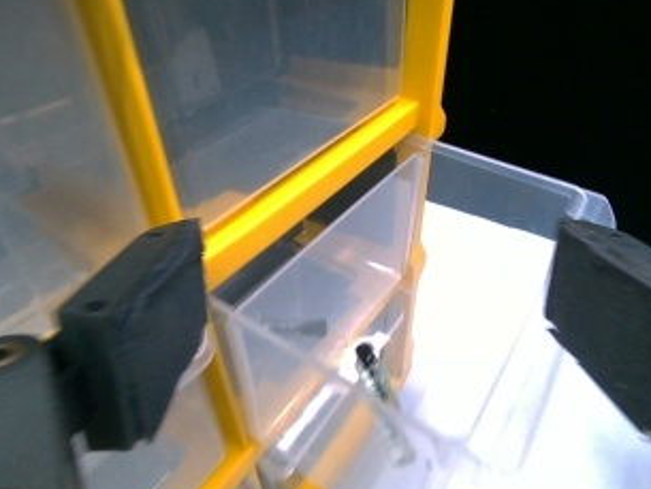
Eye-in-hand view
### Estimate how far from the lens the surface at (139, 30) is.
roughly 9.1 centimetres

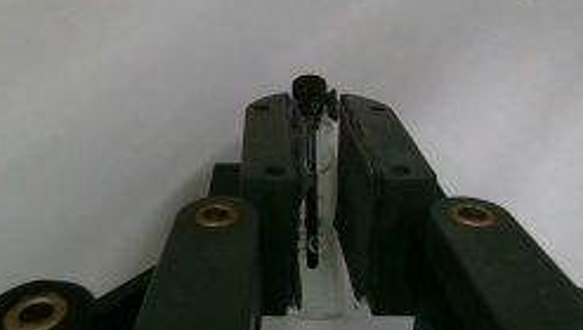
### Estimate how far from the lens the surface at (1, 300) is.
roughly 6.2 centimetres

